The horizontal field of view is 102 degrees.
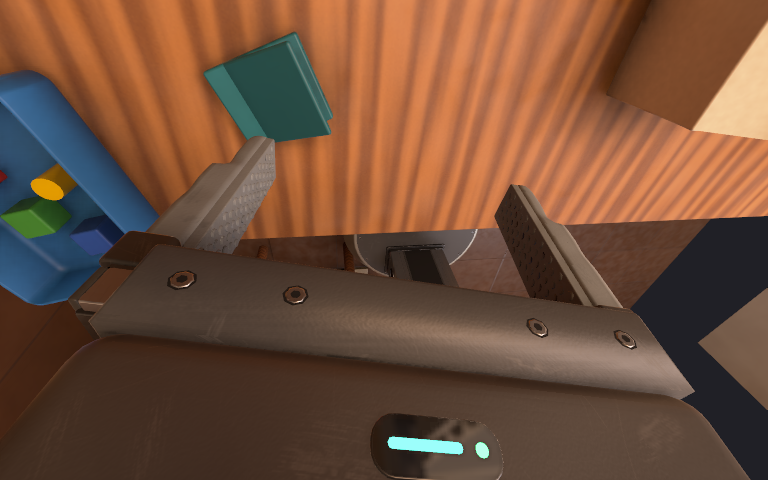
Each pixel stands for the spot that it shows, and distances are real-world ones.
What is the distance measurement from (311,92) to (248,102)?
0.057 m

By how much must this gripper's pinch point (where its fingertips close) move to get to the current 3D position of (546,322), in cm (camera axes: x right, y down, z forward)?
(3.1, 4.7, -8.3)

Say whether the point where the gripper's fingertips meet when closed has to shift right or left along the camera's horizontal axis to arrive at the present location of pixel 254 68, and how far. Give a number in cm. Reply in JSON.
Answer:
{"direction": "left", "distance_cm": 8.8}

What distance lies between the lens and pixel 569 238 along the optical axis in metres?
0.120

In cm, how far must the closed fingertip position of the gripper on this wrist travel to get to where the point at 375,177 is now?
14.4

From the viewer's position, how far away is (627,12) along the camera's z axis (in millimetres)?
233

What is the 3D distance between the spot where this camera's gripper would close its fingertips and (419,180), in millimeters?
155

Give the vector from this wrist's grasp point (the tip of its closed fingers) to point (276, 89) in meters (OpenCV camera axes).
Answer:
(-0.076, -0.072, 0.057)

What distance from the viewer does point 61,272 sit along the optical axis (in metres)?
0.296

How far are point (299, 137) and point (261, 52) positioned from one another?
0.188ft

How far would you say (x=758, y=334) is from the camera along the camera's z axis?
2.449m

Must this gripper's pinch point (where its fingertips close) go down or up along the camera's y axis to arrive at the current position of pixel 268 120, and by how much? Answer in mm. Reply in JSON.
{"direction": "up", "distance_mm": 60}

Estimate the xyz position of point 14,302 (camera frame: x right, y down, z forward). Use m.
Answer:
(-0.964, 0.163, 0.811)

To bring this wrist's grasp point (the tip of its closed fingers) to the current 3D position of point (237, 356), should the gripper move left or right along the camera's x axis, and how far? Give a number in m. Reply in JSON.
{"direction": "left", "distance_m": 0.027}

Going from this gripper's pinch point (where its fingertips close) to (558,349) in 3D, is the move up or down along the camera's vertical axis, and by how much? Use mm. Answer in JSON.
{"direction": "down", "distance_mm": 51}

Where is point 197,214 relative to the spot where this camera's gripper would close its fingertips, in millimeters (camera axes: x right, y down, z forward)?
(-58, 21, -60)

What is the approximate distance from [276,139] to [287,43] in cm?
7.5

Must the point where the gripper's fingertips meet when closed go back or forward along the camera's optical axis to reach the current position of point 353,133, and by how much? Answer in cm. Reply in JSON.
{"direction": "forward", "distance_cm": 11.1}

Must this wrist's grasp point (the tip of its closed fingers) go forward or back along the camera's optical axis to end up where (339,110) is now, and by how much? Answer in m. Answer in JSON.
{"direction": "forward", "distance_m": 0.097}

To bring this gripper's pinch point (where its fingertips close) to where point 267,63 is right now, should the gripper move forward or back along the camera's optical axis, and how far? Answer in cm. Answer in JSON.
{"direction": "forward", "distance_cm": 4.5}
